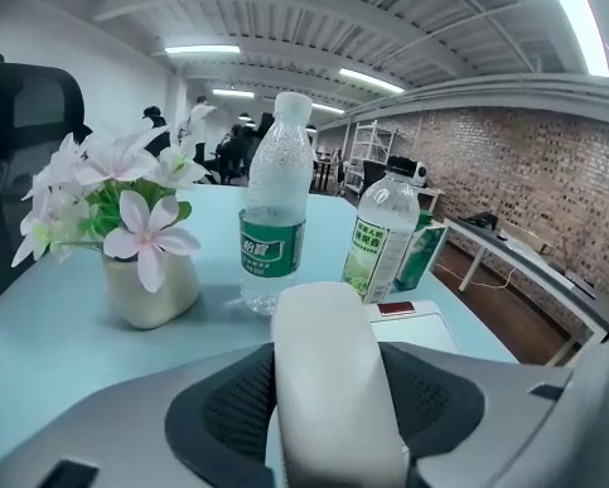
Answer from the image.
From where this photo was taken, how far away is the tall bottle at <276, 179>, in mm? 162 mm.
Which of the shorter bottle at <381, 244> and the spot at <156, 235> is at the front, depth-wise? That's the spot at <156, 235>.
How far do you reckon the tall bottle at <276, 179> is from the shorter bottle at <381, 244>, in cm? About 11.6 cm.
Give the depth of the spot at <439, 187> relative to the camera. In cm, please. It's about 301.8 cm away.
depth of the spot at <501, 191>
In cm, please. I'd say 186.8 cm.
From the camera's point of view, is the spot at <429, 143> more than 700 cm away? No
